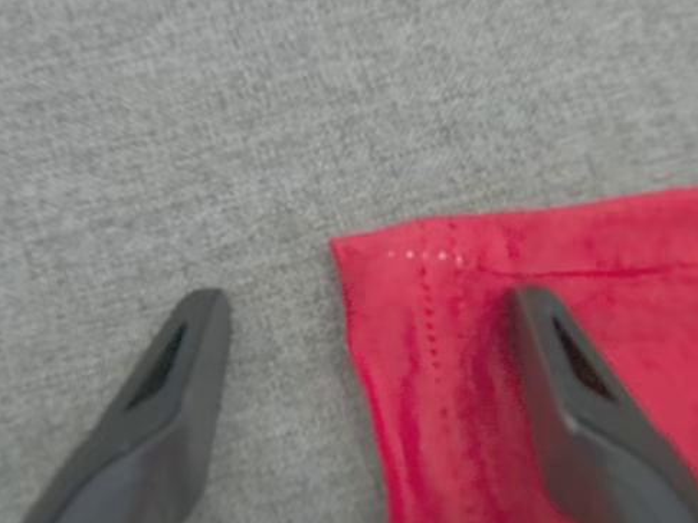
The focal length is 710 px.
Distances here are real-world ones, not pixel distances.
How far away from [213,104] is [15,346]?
44mm

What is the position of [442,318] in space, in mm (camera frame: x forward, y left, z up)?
(97, -13, -8)

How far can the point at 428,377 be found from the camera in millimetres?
95

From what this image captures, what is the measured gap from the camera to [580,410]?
78mm

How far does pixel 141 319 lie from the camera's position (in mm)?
99

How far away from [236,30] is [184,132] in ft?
0.06

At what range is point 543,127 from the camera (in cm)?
10.6

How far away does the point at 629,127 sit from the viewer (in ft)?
0.35

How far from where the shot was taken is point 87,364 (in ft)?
0.32

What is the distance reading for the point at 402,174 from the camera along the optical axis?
104mm

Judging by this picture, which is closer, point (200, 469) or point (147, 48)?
point (200, 469)

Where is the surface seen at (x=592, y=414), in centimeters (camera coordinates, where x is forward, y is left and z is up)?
(7.8, -2.7, -1.7)

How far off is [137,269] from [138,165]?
1.5cm

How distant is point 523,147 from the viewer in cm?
10.5

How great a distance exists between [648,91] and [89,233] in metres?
0.09

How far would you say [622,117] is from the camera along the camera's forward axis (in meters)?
0.11

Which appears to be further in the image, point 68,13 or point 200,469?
point 68,13

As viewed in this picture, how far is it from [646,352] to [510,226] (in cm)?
2.5

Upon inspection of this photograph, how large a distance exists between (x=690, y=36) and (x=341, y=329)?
7.3 centimetres

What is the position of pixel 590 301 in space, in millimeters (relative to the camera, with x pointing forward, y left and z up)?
(98, -34, -6)

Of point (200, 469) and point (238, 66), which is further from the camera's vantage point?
point (238, 66)
